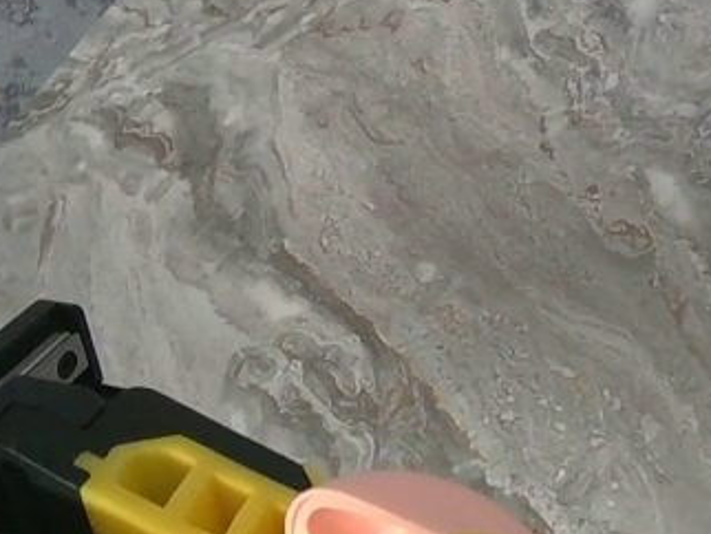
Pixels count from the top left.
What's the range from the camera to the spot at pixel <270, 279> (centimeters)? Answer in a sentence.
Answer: From the lens, the spot at pixel <270, 279> is about 44.8 centimeters away.
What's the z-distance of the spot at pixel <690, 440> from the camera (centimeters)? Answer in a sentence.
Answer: Seen from the camera, the spot at pixel <690, 440> lies at a depth of 32.3 centimeters.
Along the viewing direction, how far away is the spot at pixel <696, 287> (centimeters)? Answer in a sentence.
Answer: The estimated depth of the spot at pixel <696, 287> from the camera is 34.7 centimeters.
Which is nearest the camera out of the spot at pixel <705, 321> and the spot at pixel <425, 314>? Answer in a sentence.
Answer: Between the spot at pixel <705, 321> and the spot at pixel <425, 314>, the one that comes first in depth is the spot at pixel <705, 321>.
